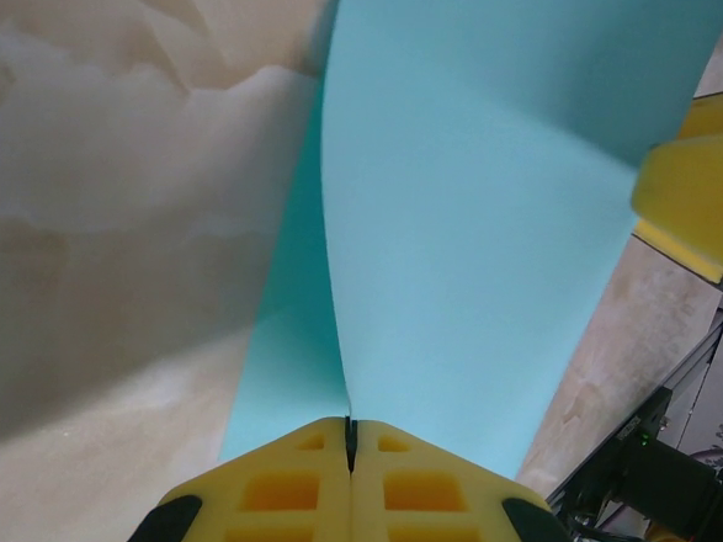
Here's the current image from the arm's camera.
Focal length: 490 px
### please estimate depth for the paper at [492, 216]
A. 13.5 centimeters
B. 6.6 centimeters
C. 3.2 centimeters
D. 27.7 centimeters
A

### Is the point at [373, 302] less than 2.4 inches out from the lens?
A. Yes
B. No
B

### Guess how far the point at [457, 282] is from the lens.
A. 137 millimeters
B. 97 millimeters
A

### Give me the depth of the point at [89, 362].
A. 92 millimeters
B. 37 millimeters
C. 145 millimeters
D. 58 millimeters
A

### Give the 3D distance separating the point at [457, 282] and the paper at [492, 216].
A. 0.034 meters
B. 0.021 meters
B

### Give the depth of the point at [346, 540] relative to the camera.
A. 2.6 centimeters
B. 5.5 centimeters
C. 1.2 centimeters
B

